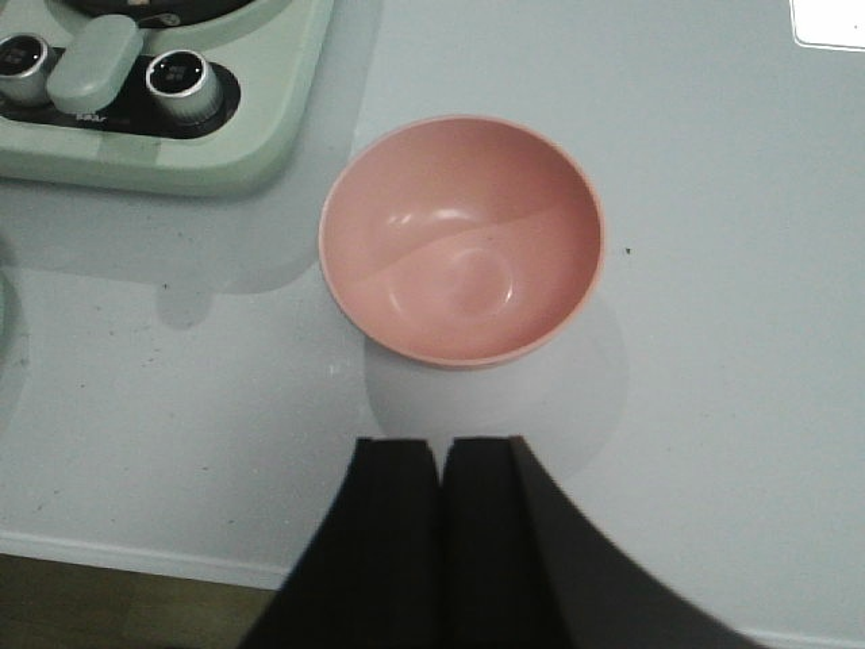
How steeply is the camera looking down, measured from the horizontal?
68°
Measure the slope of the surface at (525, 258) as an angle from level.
9°
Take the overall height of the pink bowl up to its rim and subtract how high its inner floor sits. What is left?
1.9 inches
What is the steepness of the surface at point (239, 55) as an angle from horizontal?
2°
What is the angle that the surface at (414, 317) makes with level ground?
23°
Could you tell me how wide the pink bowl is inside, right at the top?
4.9 inches
